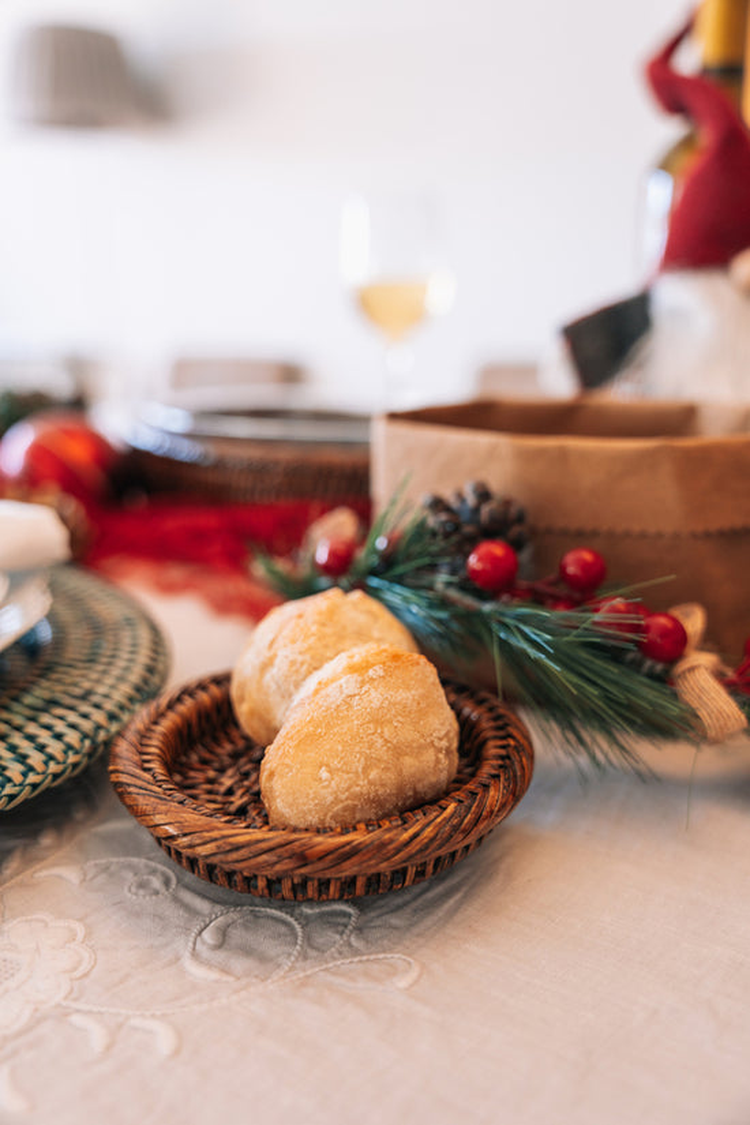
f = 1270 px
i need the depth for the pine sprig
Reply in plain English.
In this image, the depth of the pine sprig is roughly 0.544 meters.
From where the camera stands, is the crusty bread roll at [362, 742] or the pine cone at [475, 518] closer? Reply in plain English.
The nearer to the camera, of the crusty bread roll at [362, 742] and the pine cone at [475, 518], is the crusty bread roll.
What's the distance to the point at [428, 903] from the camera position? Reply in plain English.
From the look of it, the point at [428, 903] is 0.453 meters from the camera.
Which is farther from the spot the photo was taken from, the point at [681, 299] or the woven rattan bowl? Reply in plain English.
Between the point at [681, 299] and the woven rattan bowl, the more distant from the lens is the point at [681, 299].
